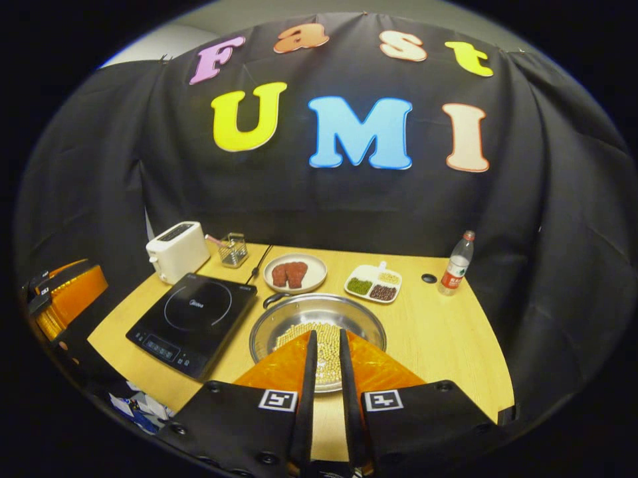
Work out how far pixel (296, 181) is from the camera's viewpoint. 0.737 meters.
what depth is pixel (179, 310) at 0.437 meters.
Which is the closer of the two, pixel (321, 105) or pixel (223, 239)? Pixel (321, 105).
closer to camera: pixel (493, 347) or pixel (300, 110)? Pixel (493, 347).
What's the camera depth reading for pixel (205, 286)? 0.538 meters.
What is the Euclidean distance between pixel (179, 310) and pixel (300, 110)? 0.788 meters.
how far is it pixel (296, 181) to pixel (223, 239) 0.379 meters.
